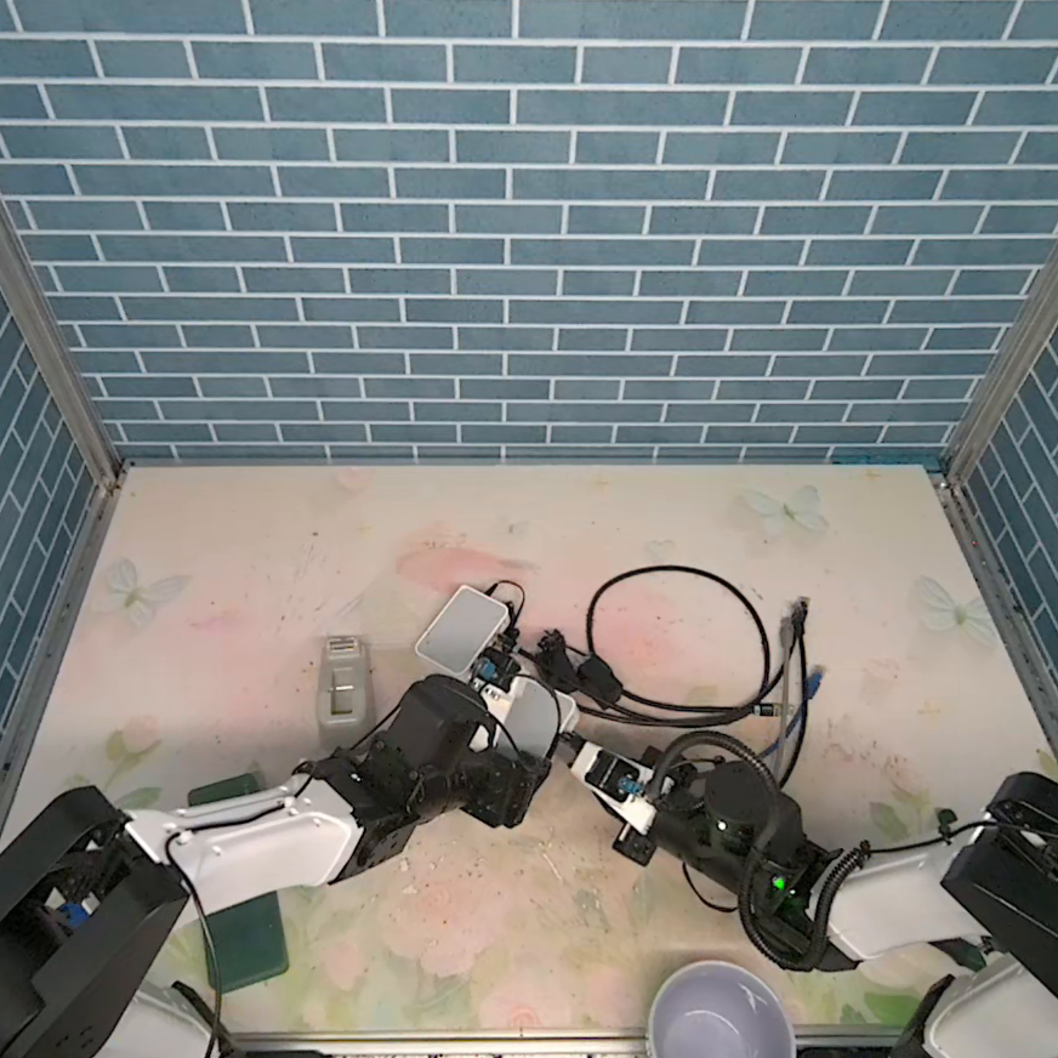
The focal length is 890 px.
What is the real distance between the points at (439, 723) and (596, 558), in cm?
51.7
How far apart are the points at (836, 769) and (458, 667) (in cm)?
42.1
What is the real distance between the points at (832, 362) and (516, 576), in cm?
49.5
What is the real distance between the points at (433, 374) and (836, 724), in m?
0.649
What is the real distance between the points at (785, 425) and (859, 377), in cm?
11.6
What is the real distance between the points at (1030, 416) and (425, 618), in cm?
80.3
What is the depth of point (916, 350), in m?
1.148
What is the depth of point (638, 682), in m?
1.023
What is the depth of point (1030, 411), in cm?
113.1
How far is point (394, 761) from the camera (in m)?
0.693
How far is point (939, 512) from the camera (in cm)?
121.1
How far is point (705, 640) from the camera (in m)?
1.064
